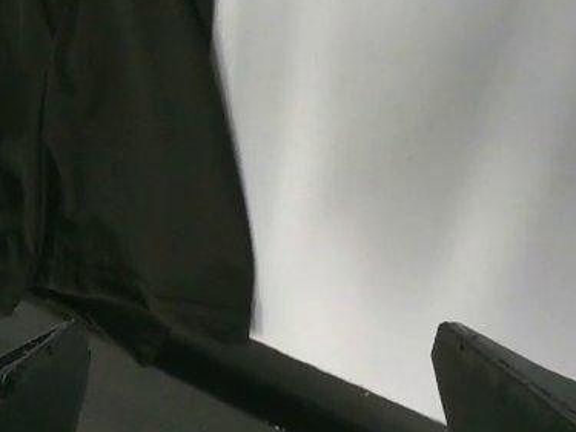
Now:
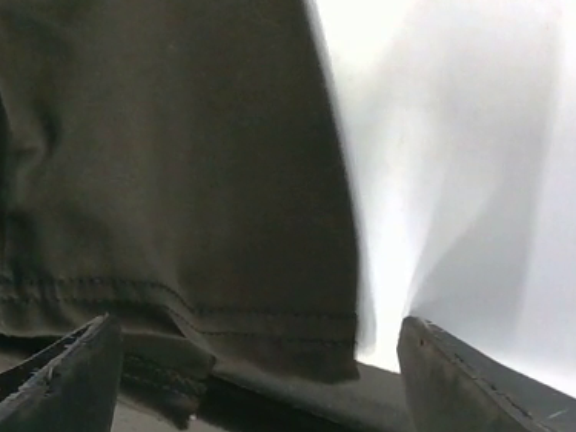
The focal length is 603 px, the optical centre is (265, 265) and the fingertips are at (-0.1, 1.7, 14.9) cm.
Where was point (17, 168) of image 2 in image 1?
[67, 197]
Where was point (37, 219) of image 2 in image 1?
[79, 226]
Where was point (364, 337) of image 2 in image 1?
[255, 323]
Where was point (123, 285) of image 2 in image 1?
[120, 274]
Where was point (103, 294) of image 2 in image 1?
[108, 277]
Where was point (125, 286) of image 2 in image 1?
[121, 275]
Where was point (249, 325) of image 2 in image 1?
[187, 309]
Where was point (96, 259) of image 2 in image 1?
[108, 255]
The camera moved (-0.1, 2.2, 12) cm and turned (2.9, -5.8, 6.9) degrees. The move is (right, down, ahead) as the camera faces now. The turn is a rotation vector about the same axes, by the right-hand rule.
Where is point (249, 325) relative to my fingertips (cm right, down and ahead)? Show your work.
Same point in image 1: (187, 309)
Lens distortion: small, but there's too little parallax to triangulate reliably
Depth ~ 16.7 cm
Right of the camera = (x - centre x) * depth / focal length = (249 - 265) * 16.7 / 603 = -0.4 cm
Down from the camera = (y - centre y) * depth / focal length = (325 - 265) * 16.7 / 603 = 1.7 cm
Offset = (right, down, depth) - fingertips = (-0.4, 1.7, 16.7) - (-0.1, 1.7, 14.9) = (-0.3, 0.0, 1.8) cm
Would closing now pinch that exact spot? maybe
